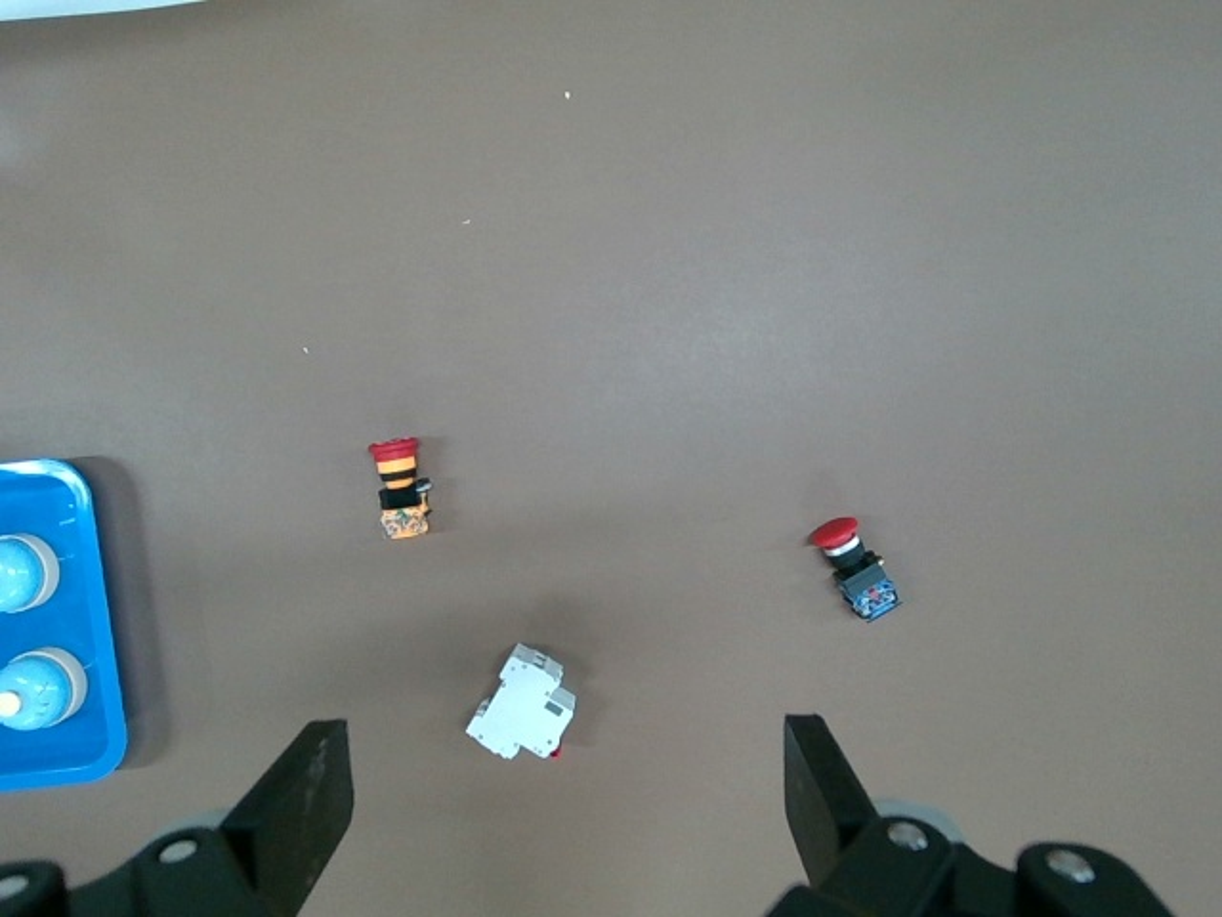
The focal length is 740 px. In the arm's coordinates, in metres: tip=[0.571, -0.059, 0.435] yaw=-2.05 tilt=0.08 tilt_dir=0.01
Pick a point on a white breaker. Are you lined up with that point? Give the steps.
White breaker: pixel (520, 700)
Where the gripper would land: (617, 511)
Gap right in the picture ≈ -0.077 m
Gap up in the picture ≈ -0.146 m
Picture right, in the arm's axes = (cos(yaw), sin(yaw)) = (cos(-2.05), sin(-2.05)) = (-0.461, -0.887)
Picture up, in the arm's axes = (-sin(yaw), cos(yaw)) = (0.887, -0.461)
Move = gap right · picture right + gap up · picture up = -0.077 · (-0.461, -0.887) + (-0.146) · (0.887, -0.461) = (-0.094, 0.136) m
New position = tip + move = (0.571, -0.059) + (-0.094, 0.136) = (0.477, 0.077) m
Distance to move = √((-0.094)² + 0.136²) = 0.165 m
Lined up (within 0.02 m)? 0.165 ≥ 0.02, so no
